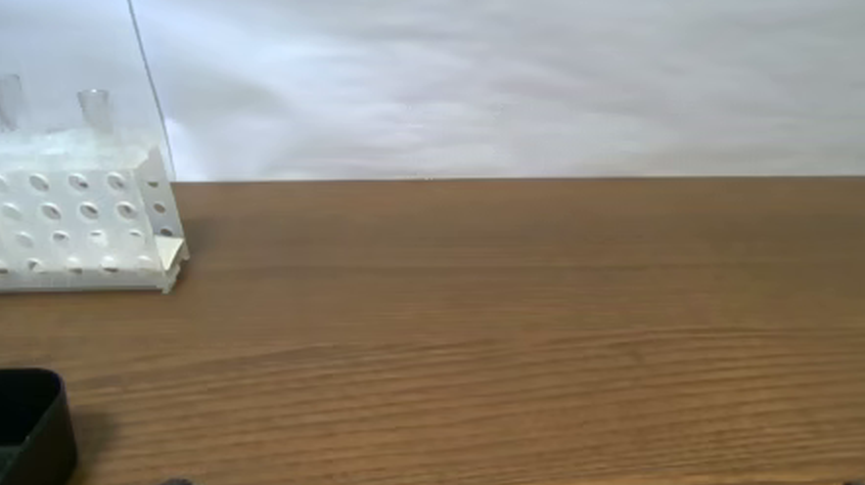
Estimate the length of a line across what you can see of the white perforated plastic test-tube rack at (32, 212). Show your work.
Actual size: about 9.8 cm
Edges: (39, 136), (41, 289)
Size in the image = sqrt((41 - 39)^2 + (289 - 136)^2) = 153 px
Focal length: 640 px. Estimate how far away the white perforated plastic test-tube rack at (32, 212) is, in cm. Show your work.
Distance = focal length * actual size / size in the image = 640 * 9.8 / 153 = 41.0 cm
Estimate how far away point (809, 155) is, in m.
0.67
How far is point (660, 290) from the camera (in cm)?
47.1
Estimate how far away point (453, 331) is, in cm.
41.5
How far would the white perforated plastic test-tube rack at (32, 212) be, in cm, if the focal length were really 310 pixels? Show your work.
Distance = focal length * actual size / size in the image = 310 * 9.8 / 153 = 19.9 cm
